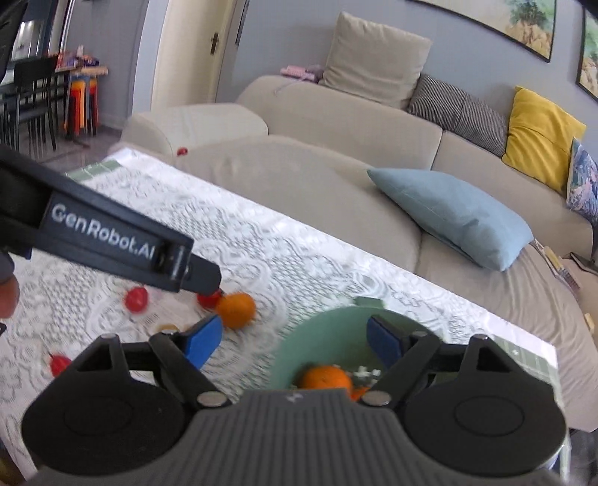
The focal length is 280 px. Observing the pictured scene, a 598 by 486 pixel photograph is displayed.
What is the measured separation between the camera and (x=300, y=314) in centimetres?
35.5

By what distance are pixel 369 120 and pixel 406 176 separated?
54.3 centimetres

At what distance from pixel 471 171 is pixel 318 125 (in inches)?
27.71

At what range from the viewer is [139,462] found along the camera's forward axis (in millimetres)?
34

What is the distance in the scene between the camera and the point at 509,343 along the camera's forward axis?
0.380 m

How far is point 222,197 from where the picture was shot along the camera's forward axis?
22.46 inches

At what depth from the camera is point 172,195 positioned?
0.534 meters

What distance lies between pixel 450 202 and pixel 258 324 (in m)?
0.546

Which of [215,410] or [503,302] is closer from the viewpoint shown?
[215,410]

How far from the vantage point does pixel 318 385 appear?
235 millimetres

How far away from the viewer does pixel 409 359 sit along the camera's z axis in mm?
75

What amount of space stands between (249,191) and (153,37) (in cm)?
218.4

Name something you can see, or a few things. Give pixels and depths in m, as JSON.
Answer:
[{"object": "round pale green bowl", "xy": [321, 325], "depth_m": 0.252}]

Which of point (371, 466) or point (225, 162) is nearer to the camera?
point (371, 466)

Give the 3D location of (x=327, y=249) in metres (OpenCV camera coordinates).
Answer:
(0.058, -0.005, 0.497)

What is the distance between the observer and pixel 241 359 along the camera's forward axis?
0.281 m

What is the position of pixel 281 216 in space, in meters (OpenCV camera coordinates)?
(-0.026, -0.070, 0.555)

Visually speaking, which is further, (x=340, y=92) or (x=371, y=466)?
(x=340, y=92)
